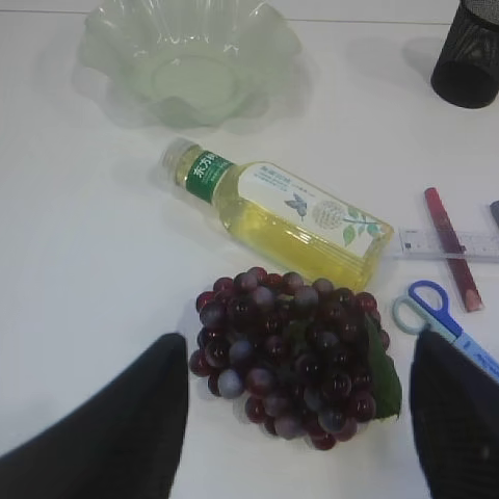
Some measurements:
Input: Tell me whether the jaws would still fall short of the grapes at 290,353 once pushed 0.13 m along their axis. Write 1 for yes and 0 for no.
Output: 1
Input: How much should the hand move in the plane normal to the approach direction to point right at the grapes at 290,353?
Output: left by 0.004 m; down by 0.127 m
